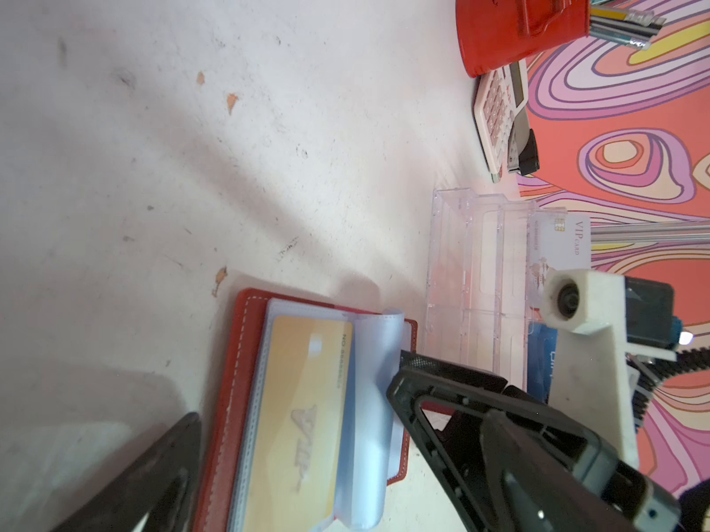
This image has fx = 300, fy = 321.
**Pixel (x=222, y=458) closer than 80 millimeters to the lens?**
No.

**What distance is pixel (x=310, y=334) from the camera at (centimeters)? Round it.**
Approximately 14 centimeters.

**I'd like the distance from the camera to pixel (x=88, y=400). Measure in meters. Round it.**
Approximately 0.08 meters.

